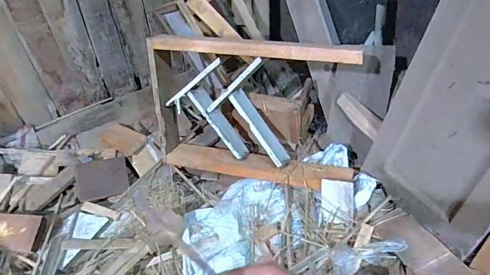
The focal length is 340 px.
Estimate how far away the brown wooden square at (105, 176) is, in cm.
115.3
